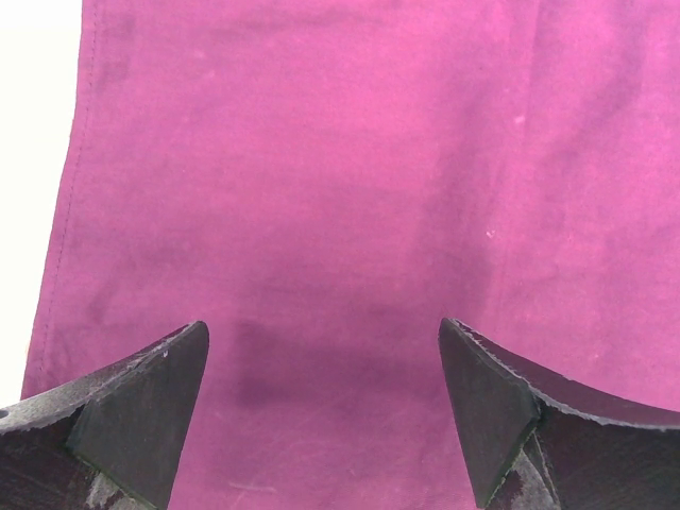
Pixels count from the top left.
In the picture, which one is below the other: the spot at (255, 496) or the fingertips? the spot at (255, 496)
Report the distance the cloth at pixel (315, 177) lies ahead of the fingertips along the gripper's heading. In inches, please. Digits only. 2.8
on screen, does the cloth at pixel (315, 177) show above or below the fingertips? above
